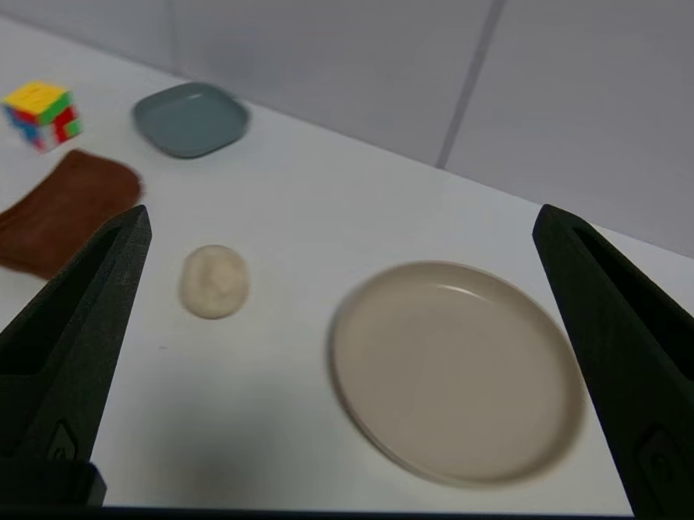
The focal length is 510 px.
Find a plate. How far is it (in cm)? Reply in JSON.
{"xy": [457, 373], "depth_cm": 44.6}
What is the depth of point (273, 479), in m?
0.378
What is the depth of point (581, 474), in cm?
40.0
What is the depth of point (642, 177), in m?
0.543
